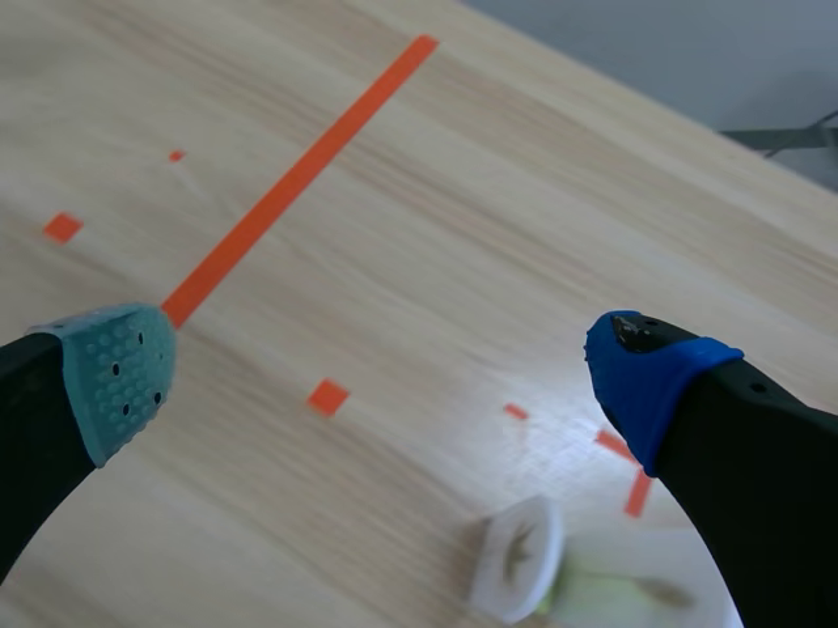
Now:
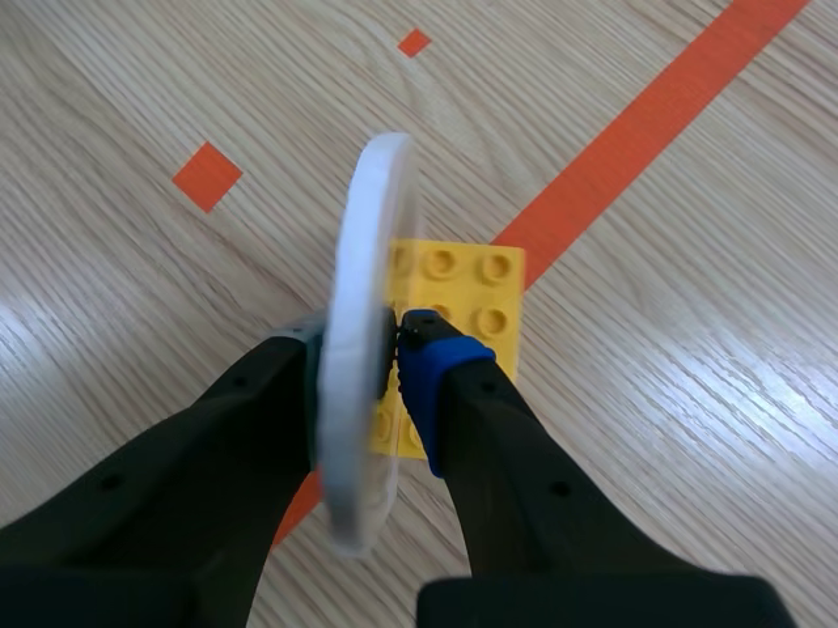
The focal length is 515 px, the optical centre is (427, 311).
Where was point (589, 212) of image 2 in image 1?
[270, 221]
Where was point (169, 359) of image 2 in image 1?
[47, 316]
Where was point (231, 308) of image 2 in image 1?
[83, 286]
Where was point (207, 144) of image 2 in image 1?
[63, 211]
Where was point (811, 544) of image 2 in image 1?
[384, 342]
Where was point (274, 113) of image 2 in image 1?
[101, 193]
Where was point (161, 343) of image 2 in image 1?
[42, 309]
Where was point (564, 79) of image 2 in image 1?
[254, 166]
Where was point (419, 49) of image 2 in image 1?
[180, 158]
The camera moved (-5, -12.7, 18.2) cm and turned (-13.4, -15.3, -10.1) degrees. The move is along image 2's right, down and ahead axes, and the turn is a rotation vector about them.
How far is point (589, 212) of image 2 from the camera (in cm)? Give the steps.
Match in image 1: (270, 221)
Lens distortion: small
With the camera's turn undone = (270, 221) rotated by (13.4, 15.3, 10.1) degrees = (435, 80)
Parallax in x = 435 - 589 = -154 px
Pixels from centre = 435 - 427 = 8 px
Depth = (focal length · move right - pixels from centre · move ahead) / parallax = (515 · (-5) - 8 · 18.2) / (-154) = (-2575 - 145.6) / (-154) = -2720.6 / (-154) = 17.7 cm
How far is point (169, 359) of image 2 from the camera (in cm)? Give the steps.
Match in image 1: (47, 316)
Lens distortion: small
With the camera's turn undone = (47, 316) rotated by (13.4, 15.3, 10.1) degrees = (233, 152)
Parallax in y = 152 - 359 = -207 px
Pixels from centre = 152 - 311 = -159 px
Depth = (focal length · move down - pixels from centre · move ahead) / parallax = (515 · (-12.7) - (-159) · 18.2) / (-207) = (-6540.5 - (-2893.8)) / (-207) = -3646.7 / (-207) = 17.6 cm
